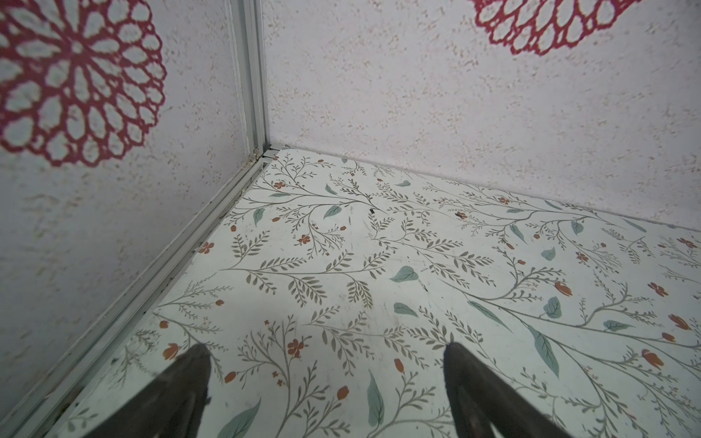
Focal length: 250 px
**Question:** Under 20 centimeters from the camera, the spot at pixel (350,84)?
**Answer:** Nope.

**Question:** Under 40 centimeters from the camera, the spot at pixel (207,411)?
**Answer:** Yep.

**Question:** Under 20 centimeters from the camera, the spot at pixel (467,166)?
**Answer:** Nope.

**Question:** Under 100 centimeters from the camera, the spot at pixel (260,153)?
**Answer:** Yep.

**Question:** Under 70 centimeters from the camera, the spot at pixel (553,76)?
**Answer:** Yep.

